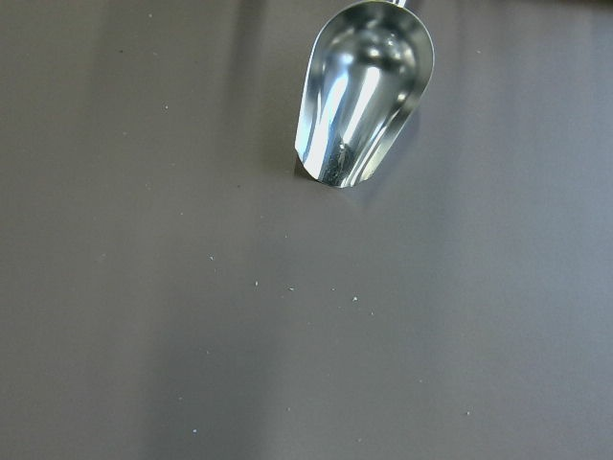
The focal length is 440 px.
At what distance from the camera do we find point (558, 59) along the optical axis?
0.40 meters

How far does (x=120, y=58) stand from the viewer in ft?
1.32

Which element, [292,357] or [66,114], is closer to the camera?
[292,357]

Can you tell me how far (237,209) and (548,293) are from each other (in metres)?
0.27

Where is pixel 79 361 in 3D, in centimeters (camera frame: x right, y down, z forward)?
(-18.3, 10.7, 35.4)

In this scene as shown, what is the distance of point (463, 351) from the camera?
0.35m

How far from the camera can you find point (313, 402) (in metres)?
0.35

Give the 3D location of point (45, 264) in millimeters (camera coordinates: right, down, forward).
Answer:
(-218, 31, 369)

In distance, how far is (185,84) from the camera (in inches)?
15.69

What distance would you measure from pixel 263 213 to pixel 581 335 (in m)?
0.28

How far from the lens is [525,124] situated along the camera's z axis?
39.1cm

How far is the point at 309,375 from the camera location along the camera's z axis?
352 mm

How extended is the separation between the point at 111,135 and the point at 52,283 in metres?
0.14

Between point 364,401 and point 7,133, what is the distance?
15.09 inches

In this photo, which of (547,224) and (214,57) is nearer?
(547,224)

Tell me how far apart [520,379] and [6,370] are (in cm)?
41.1

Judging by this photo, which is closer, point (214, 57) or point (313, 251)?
point (313, 251)

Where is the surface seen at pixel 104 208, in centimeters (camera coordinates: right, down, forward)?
(-17.3, -1.7, 37.8)

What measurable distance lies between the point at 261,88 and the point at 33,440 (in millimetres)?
343

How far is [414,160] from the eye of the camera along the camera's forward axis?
1.263 feet

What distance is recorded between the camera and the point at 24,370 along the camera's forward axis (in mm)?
353
